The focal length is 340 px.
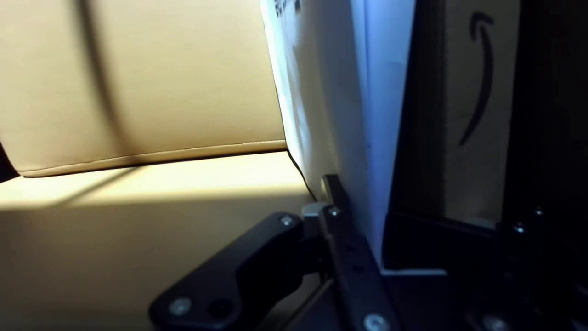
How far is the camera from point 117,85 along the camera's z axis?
35.1cm

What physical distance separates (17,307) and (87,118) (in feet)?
0.84

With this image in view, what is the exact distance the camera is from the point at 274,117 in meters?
0.36

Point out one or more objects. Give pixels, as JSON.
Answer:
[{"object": "white book", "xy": [319, 91]}, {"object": "pale panel", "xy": [459, 69]}]

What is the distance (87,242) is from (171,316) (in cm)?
18.9

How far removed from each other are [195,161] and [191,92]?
8.9 cm

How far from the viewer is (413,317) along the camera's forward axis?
0.08 m

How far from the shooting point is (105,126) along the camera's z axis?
377 millimetres

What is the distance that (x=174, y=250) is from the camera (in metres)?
0.20

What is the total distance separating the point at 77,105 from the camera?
1.207 feet

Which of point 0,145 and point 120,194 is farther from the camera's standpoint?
point 0,145

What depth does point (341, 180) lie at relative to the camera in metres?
0.15

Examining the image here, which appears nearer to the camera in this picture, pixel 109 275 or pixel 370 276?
pixel 370 276

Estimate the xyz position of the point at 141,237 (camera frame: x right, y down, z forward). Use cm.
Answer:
(-10.3, 4.8, 22.5)

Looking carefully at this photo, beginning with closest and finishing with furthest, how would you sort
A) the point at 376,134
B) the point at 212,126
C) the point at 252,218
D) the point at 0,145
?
the point at 376,134 → the point at 252,218 → the point at 212,126 → the point at 0,145

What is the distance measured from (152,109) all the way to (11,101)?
173 millimetres

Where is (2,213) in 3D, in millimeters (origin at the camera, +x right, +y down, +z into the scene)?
(-276, 44, 316)

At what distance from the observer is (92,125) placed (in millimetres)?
379
